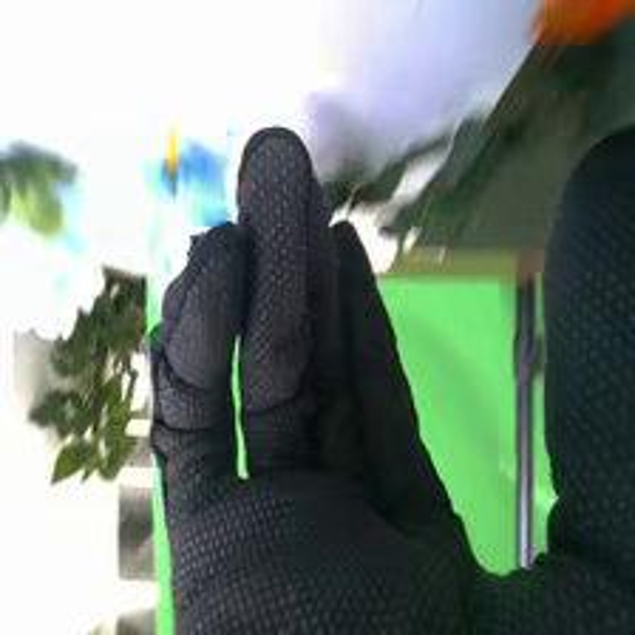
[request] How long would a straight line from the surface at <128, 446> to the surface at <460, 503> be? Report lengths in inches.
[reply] 109.7in.
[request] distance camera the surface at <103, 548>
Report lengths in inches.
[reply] 123.0in.
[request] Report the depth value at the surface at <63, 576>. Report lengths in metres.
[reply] 2.677m.
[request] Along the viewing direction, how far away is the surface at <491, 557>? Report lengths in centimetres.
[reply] 109.4cm.
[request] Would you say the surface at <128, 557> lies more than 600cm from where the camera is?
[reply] No.
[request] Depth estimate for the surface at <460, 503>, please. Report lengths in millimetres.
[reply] 1115mm.
